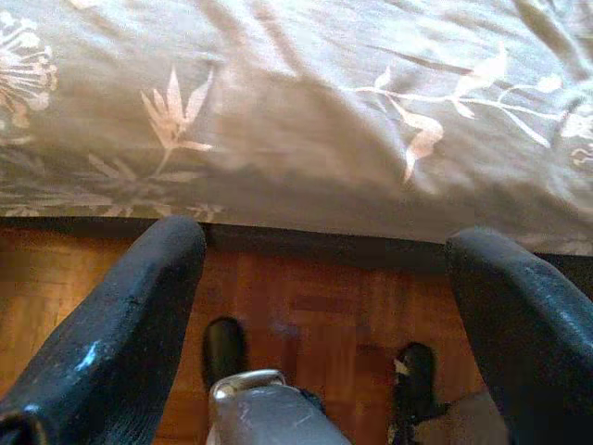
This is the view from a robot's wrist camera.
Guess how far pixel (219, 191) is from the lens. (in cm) Approx. 31.3 cm.
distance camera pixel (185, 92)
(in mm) Approx. 263 mm.
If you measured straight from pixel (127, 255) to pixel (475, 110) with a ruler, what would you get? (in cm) Approx. 28.9 cm.
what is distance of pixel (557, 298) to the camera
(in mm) Approx. 65 mm.
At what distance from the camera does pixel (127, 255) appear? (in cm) Approx. 7.6 cm.
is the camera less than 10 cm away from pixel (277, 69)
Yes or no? No.
